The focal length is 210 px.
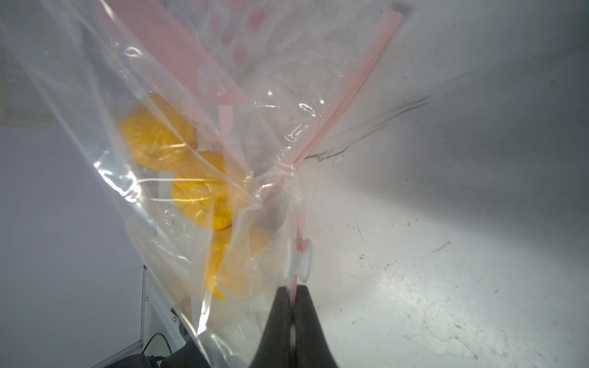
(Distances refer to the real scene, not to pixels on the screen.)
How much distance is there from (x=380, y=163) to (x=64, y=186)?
1.793 ft

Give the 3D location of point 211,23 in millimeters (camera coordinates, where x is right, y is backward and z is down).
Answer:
(-113, -293, -207)

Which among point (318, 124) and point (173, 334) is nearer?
point (318, 124)

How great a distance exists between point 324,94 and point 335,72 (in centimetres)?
1.9

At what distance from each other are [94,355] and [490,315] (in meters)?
0.767

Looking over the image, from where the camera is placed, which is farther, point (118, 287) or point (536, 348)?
point (118, 287)

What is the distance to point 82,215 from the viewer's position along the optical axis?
414 millimetres

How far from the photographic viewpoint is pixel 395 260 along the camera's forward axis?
16.0cm

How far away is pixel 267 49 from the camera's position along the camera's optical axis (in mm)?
230

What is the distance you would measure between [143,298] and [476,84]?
0.736 meters

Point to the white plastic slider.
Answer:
[299, 261]

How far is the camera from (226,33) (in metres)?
0.275

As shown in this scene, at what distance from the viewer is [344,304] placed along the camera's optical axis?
18.9 centimetres

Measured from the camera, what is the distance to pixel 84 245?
1.409 ft

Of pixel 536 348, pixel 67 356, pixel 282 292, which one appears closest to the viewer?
pixel 282 292

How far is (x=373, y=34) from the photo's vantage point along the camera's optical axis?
0.527ft

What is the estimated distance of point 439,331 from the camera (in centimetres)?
14.4

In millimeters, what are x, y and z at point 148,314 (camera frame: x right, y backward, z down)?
(-363, -527, 320)
